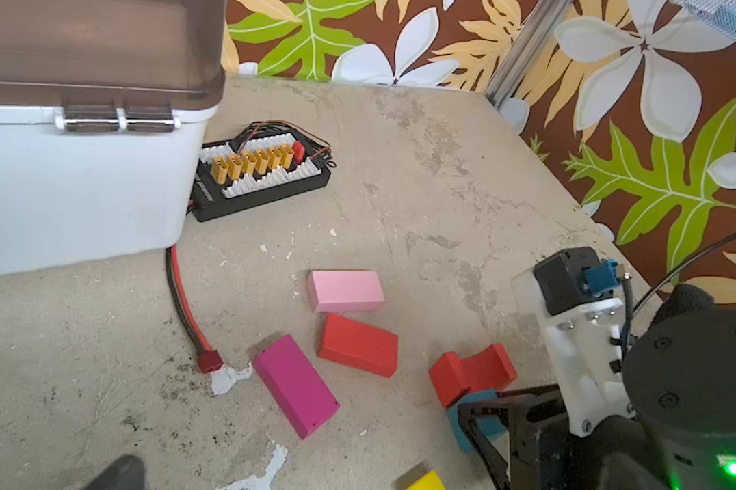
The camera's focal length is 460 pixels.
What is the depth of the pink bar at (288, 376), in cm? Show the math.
Actual size ≈ 6.0 cm
Opposite edges: (268, 348), (322, 424)
Apparent size = √((322 − 268)² + (424 − 348)²) = 93 px
Distance from the camera = focal length × actual size / apparent size = 460 × 6.0 / 93 = 29.7 cm
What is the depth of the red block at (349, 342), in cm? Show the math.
Actual size ≈ 6.0 cm
Opposite edges: (322, 334), (397, 356)
Apparent size = √((397 − 322)² + (356 − 334)²) = 78 px
Distance from the camera = focal length × actual size / apparent size = 460 × 6.0 / 78 = 35.4 cm
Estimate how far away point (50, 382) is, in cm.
26.6
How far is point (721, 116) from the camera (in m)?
0.582
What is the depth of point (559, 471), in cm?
24.7
